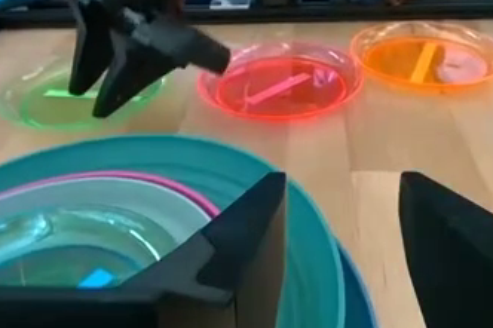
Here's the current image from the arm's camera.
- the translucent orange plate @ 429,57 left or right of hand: right
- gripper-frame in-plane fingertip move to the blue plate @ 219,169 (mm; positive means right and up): -61, -88
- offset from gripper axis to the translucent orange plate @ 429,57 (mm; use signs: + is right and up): 131, -71
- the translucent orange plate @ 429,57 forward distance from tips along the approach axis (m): 0.409
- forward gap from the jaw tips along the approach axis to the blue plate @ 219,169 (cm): 18.1
